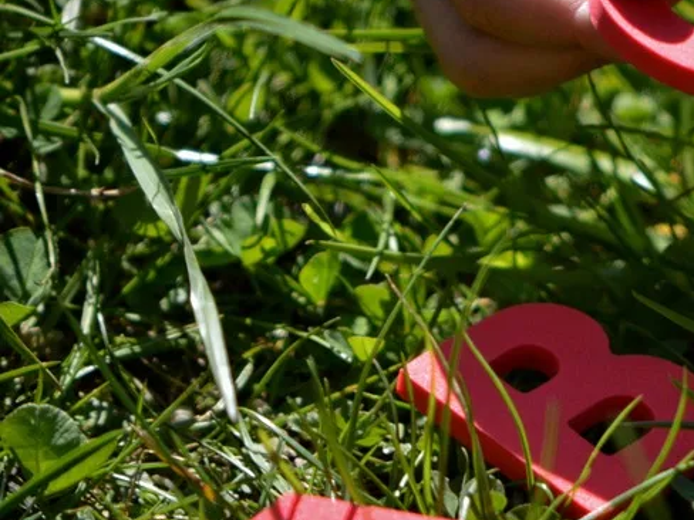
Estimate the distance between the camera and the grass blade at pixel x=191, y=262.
319 millimetres

